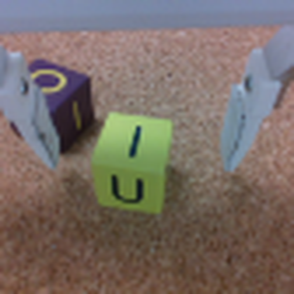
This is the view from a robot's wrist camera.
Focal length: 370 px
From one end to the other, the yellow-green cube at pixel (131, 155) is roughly 4.7cm.
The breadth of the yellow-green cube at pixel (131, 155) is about 3.1cm.
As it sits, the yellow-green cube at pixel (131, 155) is 3.5cm tall.
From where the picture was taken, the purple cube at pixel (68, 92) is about 19.5cm away.
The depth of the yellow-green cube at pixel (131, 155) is 17.2cm.
